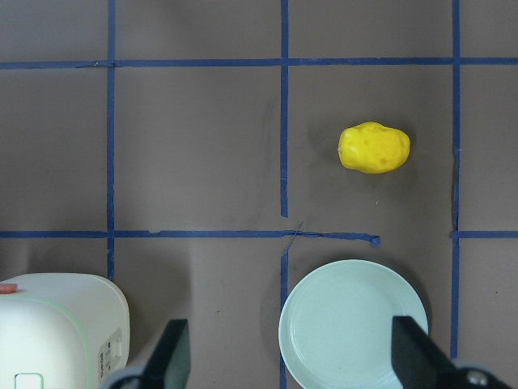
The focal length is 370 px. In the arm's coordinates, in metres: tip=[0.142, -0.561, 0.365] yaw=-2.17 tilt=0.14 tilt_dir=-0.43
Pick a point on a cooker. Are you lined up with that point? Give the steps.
Cooker: at (57, 333)
Where the gripper would land: (277, 246)
Gap right in the image ~ -0.217 m
Gap up in the image ~ -0.063 m
Image right, in the arm's axes = (cos(yaw), sin(yaw)) = (cos(-2.17), sin(-2.17)) = (-0.564, -0.826)
Image up, in the arm's axes = (-sin(yaw), cos(yaw)) = (0.826, -0.564)
Move = gap right * image right + gap up * image up = -0.217 * (-0.564, -0.826) + (-0.063) * (0.826, -0.564) = (0.070, 0.215) m
Target = tip + move = (0.142, -0.561) + (0.070, 0.215) = (0.212, -0.346) m
Distance to move = sqrt(0.070**2 + 0.215**2) = 0.226 m
Lined up (within 0.02 m)? 0.226 >= 0.02, so no
